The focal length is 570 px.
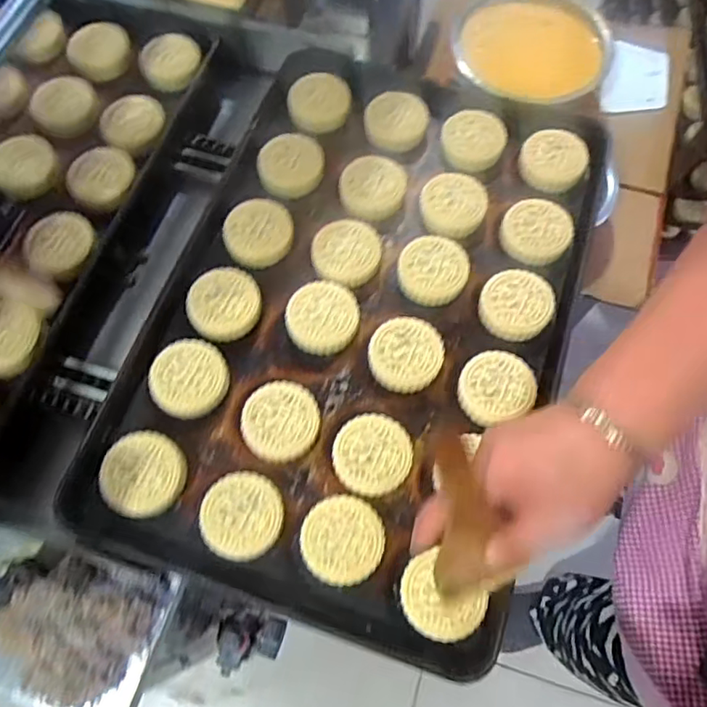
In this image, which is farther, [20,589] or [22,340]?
[22,340]

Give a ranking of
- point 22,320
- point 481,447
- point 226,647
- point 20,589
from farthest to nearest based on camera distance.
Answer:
point 226,647, point 22,320, point 20,589, point 481,447

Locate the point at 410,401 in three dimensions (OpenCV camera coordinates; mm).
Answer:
(56, 47, 553)

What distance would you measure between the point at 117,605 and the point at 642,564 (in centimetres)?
49.9

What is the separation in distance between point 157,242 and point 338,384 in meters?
0.285

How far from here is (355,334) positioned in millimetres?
569

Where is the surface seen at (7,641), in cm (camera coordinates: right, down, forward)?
(-28.6, 23.8, 46.7)

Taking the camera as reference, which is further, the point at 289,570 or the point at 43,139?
the point at 43,139

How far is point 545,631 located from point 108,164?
38.24 inches

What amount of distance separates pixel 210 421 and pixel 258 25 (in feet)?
1.582

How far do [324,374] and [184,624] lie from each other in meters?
0.444

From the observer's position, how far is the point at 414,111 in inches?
25.78

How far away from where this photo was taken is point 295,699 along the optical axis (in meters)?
1.078

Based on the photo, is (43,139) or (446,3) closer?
(43,139)

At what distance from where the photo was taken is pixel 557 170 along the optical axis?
24.93 inches

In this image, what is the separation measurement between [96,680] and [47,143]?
56.3 cm

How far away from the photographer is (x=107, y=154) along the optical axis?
63.9 cm

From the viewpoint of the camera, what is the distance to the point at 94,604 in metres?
0.479

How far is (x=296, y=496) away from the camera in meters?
0.522

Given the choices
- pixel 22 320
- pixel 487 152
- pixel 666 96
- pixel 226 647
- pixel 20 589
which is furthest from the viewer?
pixel 666 96

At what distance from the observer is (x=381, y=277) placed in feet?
2.003

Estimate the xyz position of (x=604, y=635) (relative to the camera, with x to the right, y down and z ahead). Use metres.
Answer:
(0.298, 0.335, 0.670)

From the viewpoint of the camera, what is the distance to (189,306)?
571 millimetres
